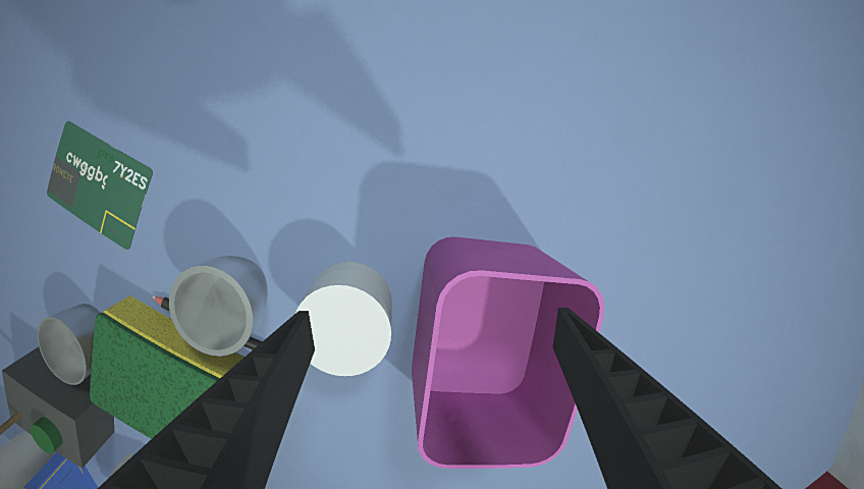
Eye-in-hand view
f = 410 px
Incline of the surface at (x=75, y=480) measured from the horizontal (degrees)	90
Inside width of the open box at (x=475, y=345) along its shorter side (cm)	7
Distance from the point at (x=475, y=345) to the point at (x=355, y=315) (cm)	8
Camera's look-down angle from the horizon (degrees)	78
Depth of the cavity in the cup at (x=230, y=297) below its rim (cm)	4
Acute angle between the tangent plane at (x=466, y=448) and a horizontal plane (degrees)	90
